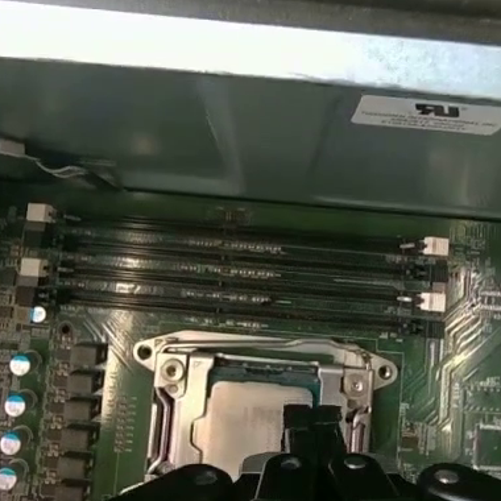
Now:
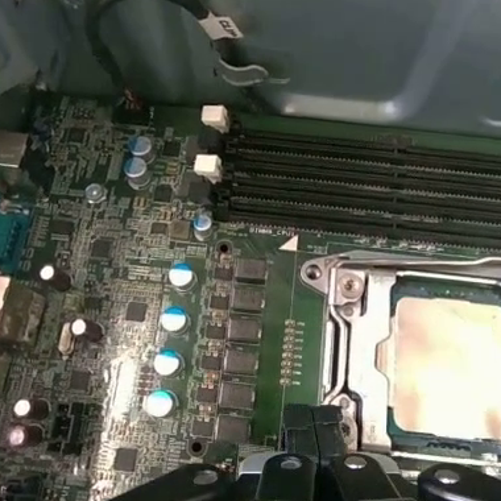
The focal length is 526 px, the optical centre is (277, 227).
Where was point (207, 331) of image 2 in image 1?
[51, 407]
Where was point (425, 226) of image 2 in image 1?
[248, 307]
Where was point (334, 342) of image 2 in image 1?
[157, 419]
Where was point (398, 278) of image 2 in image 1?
[217, 361]
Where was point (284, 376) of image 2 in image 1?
[117, 445]
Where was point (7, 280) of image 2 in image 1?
out of view
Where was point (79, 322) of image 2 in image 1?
out of view
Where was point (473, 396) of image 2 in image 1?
hidden
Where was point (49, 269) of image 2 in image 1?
out of view
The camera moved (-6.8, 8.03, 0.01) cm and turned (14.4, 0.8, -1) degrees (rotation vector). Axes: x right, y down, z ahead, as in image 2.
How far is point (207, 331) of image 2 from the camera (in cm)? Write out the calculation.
Same point in image 1: (51, 407)
Lens distortion: small
With the camera's turn undone = (51, 407) rotated by (-14.4, -0.8, 1) degrees = (7, 569)
Parallax in y = 569 - 331 = 238 px
Pixels from centre = 569 - 227 = 342 px
Depth = (focal length * move down - pixels from centre * move ahead) / parallax = (526 * 8.03 - 342 * 0.01) / 238 = (4223.78 - 3.42) / 238 = 4220.36 / 238 = 17.7 cm
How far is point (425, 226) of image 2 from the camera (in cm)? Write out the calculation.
Same point in image 1: (248, 307)
Lens distortion: small
With the camera's turn undone = (248, 307) rotated by (-14.4, -0.8, 1) degrees = (235, 450)
Parallax in y = 450 - 226 = 224 px
Pixels from centre = 450 - 227 = 223 px
Depth = (focal length * move down - pixels from centre * move ahead) / parallax = (526 * 8.03 - 223 * 0.01) / 224 = (4223.78 - 2.23) / 224 = 4221.55 / 224 = 18.8 cm
